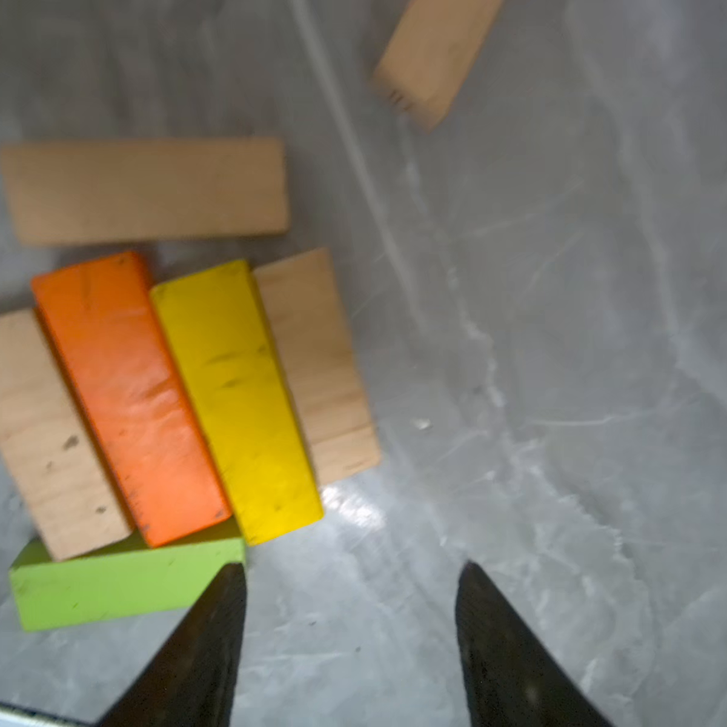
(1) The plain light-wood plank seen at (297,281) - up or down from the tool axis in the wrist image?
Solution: up
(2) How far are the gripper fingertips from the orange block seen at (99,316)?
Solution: 100 mm
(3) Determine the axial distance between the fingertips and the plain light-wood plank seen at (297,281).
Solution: 64 mm
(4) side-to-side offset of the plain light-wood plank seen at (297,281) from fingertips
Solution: 16 mm left
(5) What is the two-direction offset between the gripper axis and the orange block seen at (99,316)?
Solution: 74 mm left, 44 mm up
